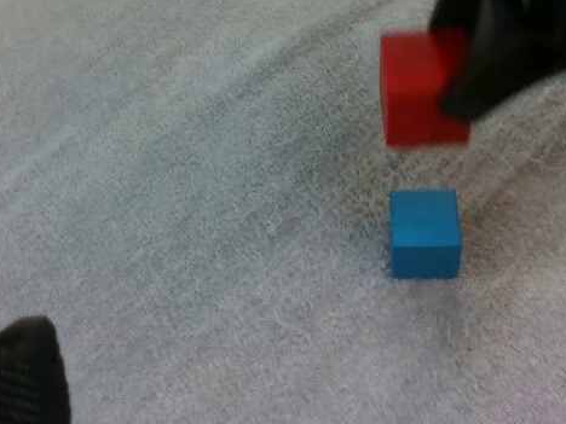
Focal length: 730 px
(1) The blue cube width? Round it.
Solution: 4 cm
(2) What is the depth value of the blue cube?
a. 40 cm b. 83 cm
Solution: a
